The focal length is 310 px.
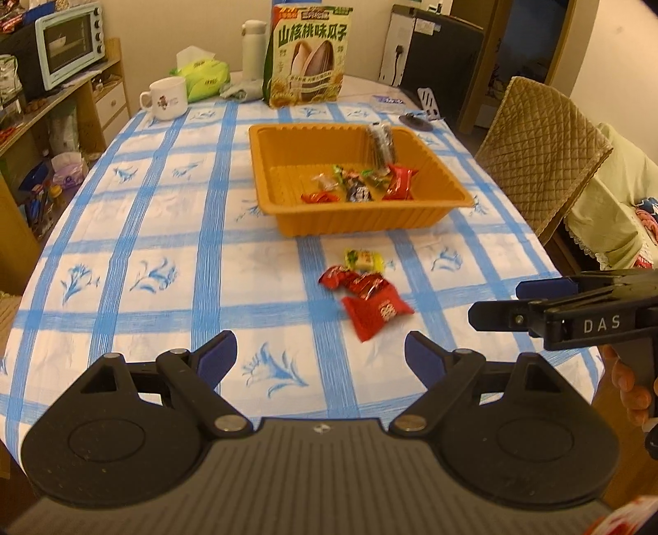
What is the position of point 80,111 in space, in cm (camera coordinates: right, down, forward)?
(-97.0, -60.0, 83.9)

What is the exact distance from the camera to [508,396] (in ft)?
0.205

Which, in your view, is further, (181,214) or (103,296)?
(181,214)

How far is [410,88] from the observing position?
39.80 inches

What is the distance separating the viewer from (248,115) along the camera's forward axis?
0.596 metres

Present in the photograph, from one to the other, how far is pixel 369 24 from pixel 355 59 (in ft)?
0.631

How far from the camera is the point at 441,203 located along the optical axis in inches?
13.91

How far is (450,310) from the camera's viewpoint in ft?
1.077

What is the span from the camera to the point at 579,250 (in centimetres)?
152.7

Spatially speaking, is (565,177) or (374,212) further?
(565,177)

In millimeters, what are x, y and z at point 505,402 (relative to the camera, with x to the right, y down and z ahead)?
(46, 35, 60)

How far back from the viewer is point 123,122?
114.2cm

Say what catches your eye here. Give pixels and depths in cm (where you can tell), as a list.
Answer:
- white mug (164, 99): 52.3 cm
- toaster oven (69, 41)

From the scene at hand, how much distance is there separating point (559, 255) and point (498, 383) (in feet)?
7.097

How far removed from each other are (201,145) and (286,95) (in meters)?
0.247

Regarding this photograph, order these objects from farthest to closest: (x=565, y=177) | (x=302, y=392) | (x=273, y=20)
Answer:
(x=565, y=177)
(x=273, y=20)
(x=302, y=392)

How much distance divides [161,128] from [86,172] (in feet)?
2.202

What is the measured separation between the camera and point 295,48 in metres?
0.537
